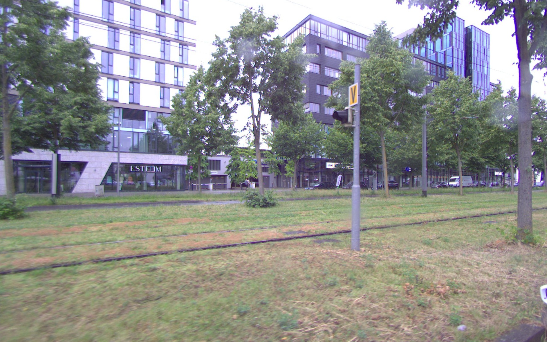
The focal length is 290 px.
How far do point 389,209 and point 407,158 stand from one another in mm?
31056

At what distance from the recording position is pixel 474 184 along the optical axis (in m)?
50.7

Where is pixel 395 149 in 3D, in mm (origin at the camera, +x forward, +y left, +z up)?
(38884, -16667, 2803)

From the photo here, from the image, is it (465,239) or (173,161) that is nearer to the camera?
(465,239)

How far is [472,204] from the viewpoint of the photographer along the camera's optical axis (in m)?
13.8

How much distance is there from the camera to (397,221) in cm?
919

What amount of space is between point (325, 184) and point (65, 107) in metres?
24.1

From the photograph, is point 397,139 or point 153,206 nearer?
point 153,206

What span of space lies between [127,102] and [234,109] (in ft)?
83.9

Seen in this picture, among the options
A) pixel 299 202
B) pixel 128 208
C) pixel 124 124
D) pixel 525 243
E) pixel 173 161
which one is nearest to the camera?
pixel 525 243

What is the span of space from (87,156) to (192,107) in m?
17.0

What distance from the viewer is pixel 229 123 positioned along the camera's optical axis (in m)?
24.2

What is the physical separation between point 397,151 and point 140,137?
33.4 m

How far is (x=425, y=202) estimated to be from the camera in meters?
15.1

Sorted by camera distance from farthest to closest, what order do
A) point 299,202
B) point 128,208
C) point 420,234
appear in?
point 299,202 > point 128,208 > point 420,234

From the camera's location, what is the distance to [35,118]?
20226mm

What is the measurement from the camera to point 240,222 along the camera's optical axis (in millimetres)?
8149

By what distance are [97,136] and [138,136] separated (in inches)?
616

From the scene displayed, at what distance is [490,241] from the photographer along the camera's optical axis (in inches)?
226

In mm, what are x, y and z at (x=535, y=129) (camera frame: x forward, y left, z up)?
(33938, -31491, 4841)

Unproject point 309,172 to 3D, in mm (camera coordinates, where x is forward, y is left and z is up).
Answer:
(53146, -6670, -163)

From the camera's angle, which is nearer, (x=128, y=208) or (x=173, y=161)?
(x=128, y=208)

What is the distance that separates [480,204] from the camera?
14.0 m
